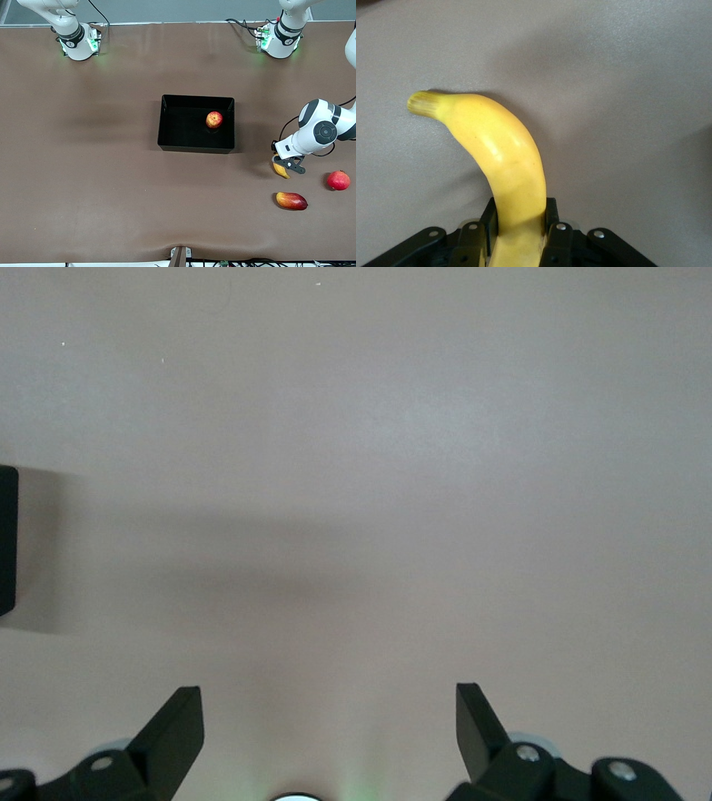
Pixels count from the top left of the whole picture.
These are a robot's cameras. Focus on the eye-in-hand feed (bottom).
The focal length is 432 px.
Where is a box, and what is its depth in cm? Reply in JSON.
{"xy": [8, 541], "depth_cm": 62.4}
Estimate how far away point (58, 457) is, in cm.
62.0
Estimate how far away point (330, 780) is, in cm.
70.5
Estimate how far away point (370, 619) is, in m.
0.656
